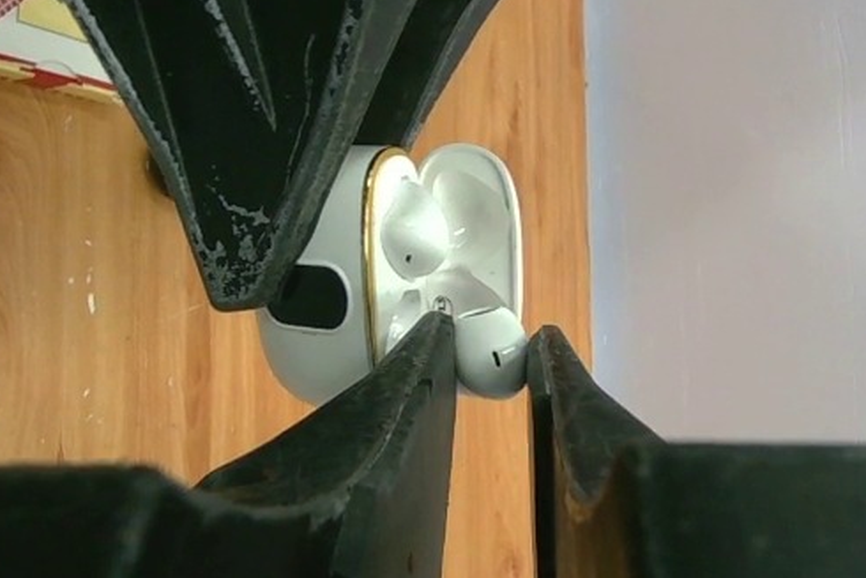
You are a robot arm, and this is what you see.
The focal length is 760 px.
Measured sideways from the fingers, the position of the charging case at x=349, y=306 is 25 mm left.
